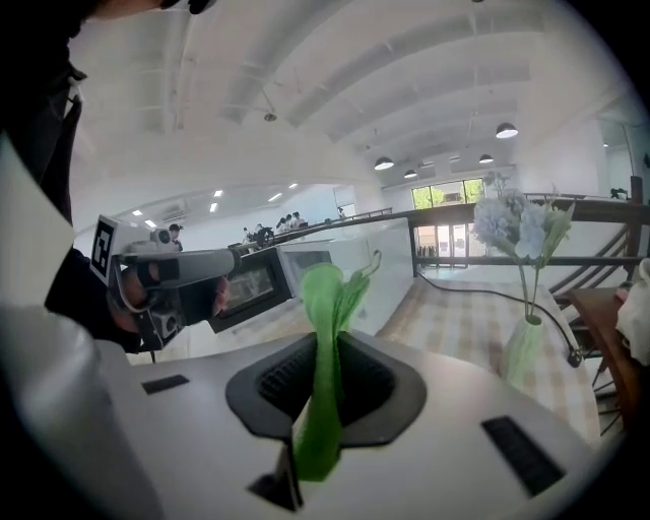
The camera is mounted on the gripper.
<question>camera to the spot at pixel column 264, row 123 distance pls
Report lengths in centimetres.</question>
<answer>251.8</answer>
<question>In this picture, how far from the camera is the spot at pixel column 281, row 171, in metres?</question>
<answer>3.011</answer>
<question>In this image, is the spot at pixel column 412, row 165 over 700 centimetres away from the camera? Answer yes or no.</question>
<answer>no</answer>
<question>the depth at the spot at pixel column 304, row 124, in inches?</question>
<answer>116.4</answer>
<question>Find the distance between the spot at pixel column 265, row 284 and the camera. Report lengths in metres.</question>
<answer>0.587</answer>
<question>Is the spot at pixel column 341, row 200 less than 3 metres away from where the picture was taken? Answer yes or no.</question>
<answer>no</answer>
